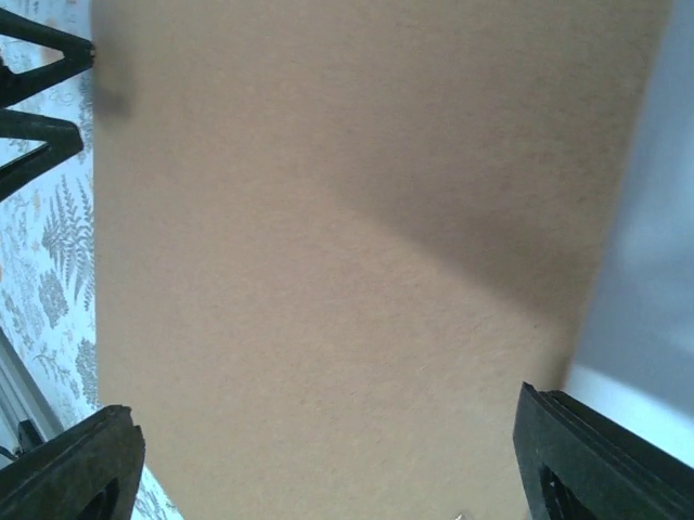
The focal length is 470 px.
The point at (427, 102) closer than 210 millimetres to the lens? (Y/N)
Y
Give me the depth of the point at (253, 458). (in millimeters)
About 223 millimetres.
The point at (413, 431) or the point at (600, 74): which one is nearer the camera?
The point at (600, 74) is closest.
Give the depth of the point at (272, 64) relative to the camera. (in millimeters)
The depth is 184 millimetres.
